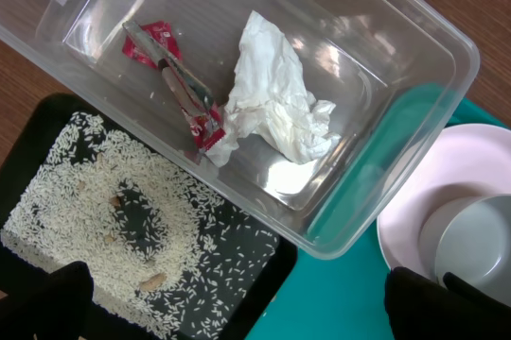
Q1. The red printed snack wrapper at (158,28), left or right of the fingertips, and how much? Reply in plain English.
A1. 76 mm to the left to line up with the red printed snack wrapper at (158,28).

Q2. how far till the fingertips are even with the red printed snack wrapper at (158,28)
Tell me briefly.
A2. 240 mm from the fingertips.

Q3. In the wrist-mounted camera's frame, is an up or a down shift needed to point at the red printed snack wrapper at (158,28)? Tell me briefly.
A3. Up, toward the red printed snack wrapper at (158,28).

